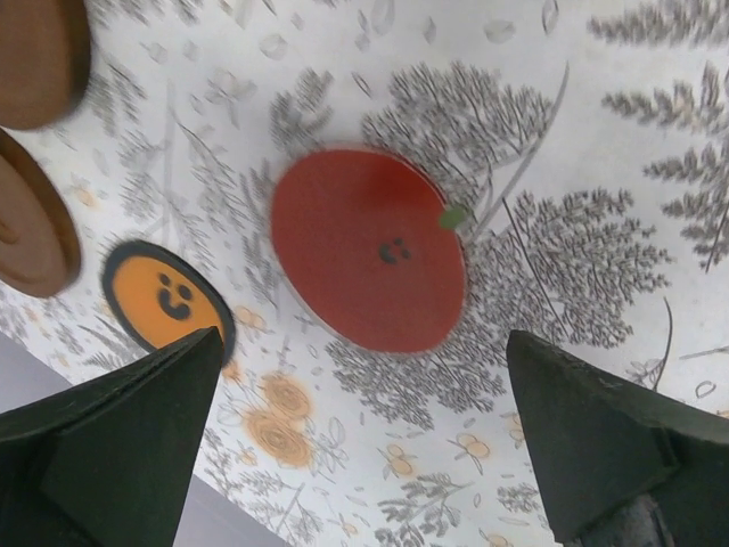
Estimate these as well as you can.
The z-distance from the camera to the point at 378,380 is 21.4 centimetres.
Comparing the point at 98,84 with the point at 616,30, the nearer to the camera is the point at 616,30.
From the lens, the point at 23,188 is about 23.9 centimetres away.
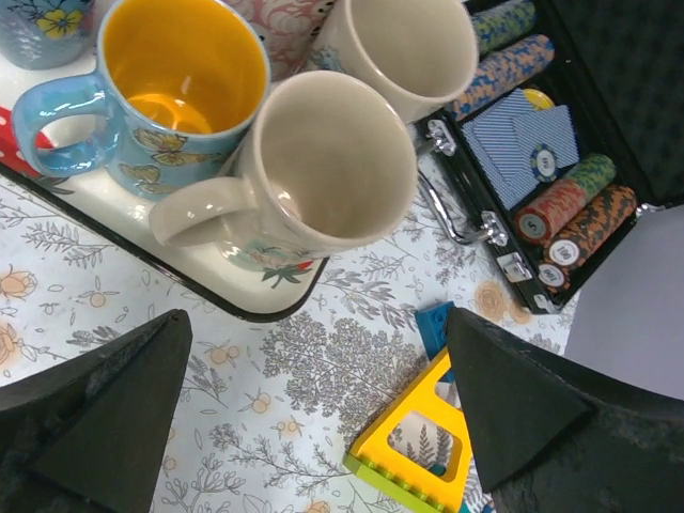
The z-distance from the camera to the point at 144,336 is 11.2 centimetres.
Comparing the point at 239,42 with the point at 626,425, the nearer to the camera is the point at 626,425.
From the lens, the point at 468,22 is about 29.1 centimetres away.
